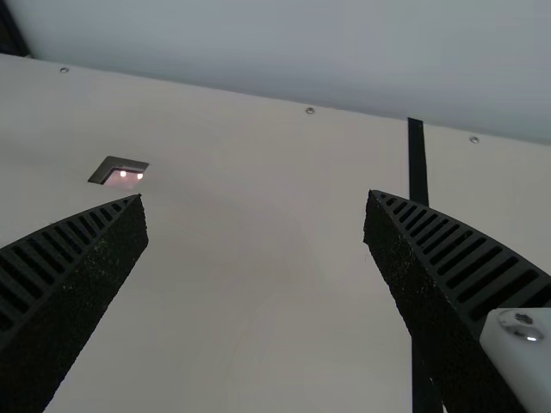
Which is more close to camera, point (408, 226) or point (306, 138)?
Point (408, 226)
Give me the direct distance from point (408, 226) to point (110, 280). Use m.
Roughly 0.088 metres
Of the two, point (110, 280) and point (176, 177), which is closest to the camera?
Point (110, 280)
